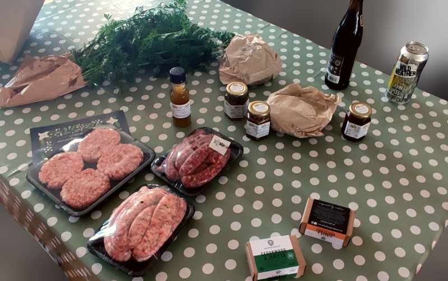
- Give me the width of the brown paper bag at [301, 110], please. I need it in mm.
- 140 mm
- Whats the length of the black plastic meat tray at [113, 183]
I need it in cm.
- 24.0 cm
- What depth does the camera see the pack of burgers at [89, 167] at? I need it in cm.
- 104.7 cm
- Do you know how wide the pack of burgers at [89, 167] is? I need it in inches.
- 6.1 in
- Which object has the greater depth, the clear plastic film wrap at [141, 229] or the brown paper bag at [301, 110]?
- the brown paper bag
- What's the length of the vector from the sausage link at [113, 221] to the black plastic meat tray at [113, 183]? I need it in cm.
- 10.7 cm
